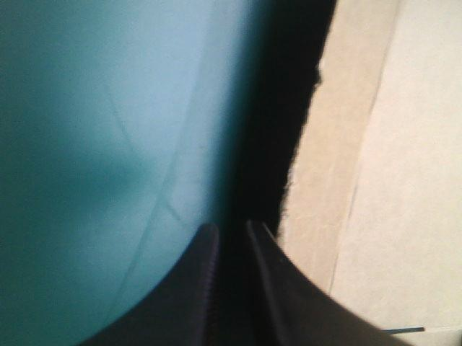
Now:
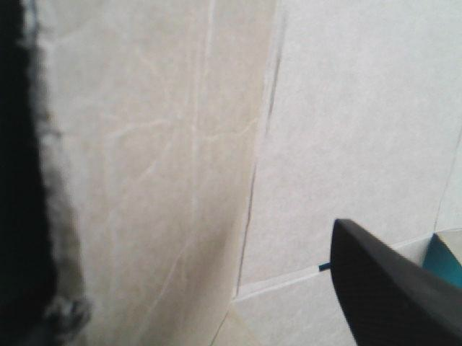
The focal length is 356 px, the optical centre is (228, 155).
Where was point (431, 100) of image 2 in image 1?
[456, 220]
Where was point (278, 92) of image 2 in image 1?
[355, 206]
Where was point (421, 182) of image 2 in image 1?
[453, 280]
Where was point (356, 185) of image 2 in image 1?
[403, 274]
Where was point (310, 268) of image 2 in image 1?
hidden
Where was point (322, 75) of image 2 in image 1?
[381, 198]
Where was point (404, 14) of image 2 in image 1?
[433, 166]
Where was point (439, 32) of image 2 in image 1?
[458, 177]
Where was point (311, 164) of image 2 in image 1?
[373, 253]
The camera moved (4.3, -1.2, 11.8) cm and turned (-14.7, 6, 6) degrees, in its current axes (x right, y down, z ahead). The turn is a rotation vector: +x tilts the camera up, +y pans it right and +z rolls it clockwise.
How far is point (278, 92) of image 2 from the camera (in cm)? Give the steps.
Match in image 1: (355, 206)
Lens distortion: small
Corrected for the turn = (355, 206) rotated by (14.7, -6, -6) degrees = (314, 103)
Parallax in x = 314 − 278 = 36 px
Pixels from centre = 314 − 228 = 86 px
Depth = (focal length × move right − pixels from centre × move ahead) ÷ parallax = (356 × 4.3 − 86 × 11.8) ÷ 36 = (1530.8 − 1014.8) ÷ 36 = 516 ÷ 36 = 14.3 cm
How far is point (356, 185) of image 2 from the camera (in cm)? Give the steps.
Match in image 1: (403, 274)
Lens distortion: small
Corrected for the turn = (403, 274) rotated by (14.7, -6, -6) degrees = (358, 160)
Parallax in y = 160 − 185 = -25 px
Pixels from centre = 160 − 155 = 5 px
Depth = (focal length × move down − pixels from centre × move ahead) ÷ parallax = (356 × (-1.2) − 5 × 11.8) ÷ (-25) = (-427.2 − 59) ÷ (-25) = -486.2 ÷ (-25) = 19.4 cm
